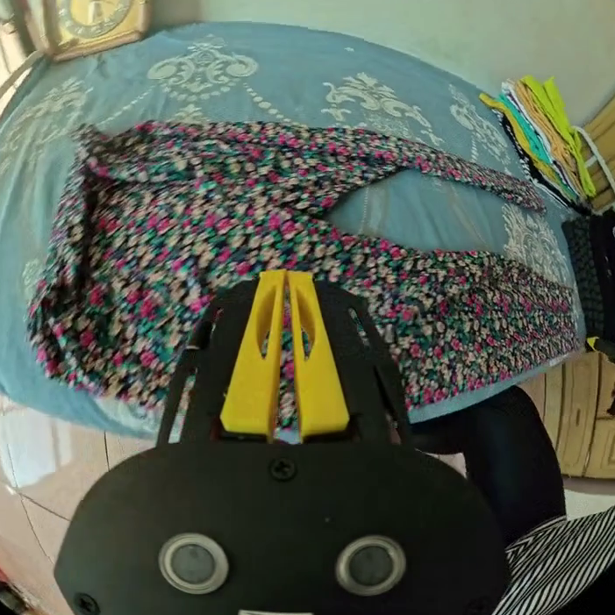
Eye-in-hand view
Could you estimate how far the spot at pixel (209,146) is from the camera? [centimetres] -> 41.4 cm
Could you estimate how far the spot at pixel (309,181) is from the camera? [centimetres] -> 44.1 cm
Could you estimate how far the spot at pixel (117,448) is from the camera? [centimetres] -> 84.4 cm
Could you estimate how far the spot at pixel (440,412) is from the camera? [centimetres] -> 42.7 cm
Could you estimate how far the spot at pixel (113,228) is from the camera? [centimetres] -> 33.9 cm
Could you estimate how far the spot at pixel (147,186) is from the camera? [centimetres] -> 37.2 cm
